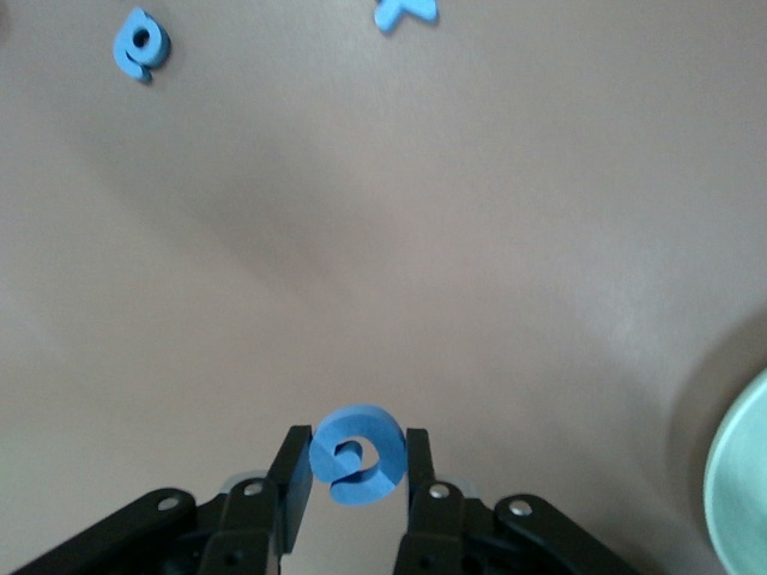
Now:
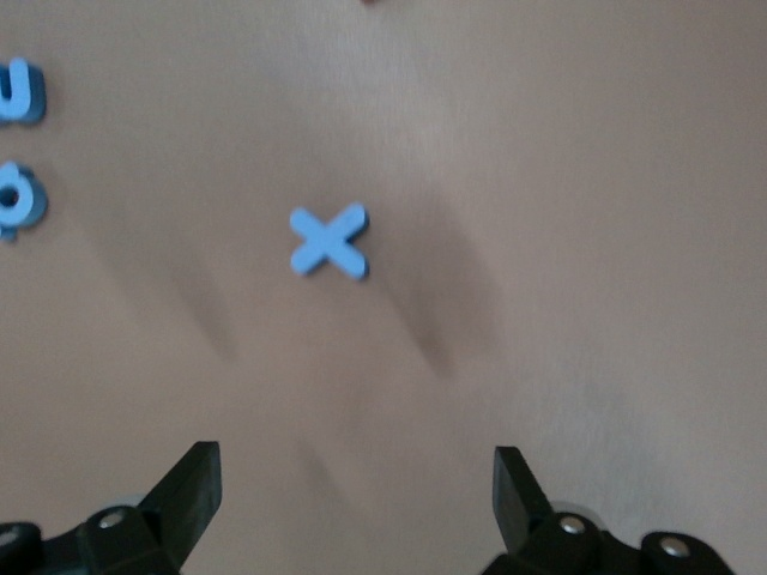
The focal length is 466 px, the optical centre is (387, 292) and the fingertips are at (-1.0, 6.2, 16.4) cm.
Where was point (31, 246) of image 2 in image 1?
[163, 81]
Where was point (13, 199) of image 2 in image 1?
[144, 39]
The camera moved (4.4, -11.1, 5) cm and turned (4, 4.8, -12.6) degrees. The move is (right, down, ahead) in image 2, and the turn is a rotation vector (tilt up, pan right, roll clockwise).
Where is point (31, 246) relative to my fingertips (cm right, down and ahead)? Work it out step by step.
In image 1: (163, 81)
Lens distortion: small
Corrected for the turn = (163, 81) rotated by (-4, -4.8, 12.6) degrees = (171, 64)
Shift in y = 64 - 246 = -182 px
Pixels from centre = 64 - 292 = -228 px
Depth = (focal length * move down - pixels from centre * move ahead) / shift = (466 * (-11.1) - (-228) * 5) / (-182) = (-5172.6 - (-1140)) / (-182) = -4032.6 / (-182) = 22.2 cm
Right of the camera: about -17.2 cm
Down from the camera: about -2.2 cm
From the fingertips = (right, down, depth) - fingertips = (-17.2, -2.2, 22.2) - (-1.0, 6.2, 16.4) = (-16.2, -8.4, 5.8) cm
Between the fingers? no
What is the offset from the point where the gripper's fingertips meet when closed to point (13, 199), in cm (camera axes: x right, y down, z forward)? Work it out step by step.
In image 1: (144, 39)
Lens distortion: small
Corrected for the turn = (144, 39) rotated by (-4, -4.8, 12.6) degrees = (162, 19)
Shift in y = 19 - 199 = -180 px
Pixels from centre = 19 - 292 = -273 px
Depth = (focal length * move down - pixels from centre * move ahead) / shift = (466 * (-11.1) - (-273) * 5) / (-180) = (-5172.6 - (-1365)) / (-180) = -3807.6 / (-180) = 21.2 cm
Right of the camera: about -17.2 cm
Down from the camera: about -4.3 cm
From the fingertips = (right, down, depth) - fingertips = (-17.2, -4.3, 21.2) - (-1.0, 6.2, 16.4) = (-16.2, -10.5, 4.8) cm
Between the fingers? no
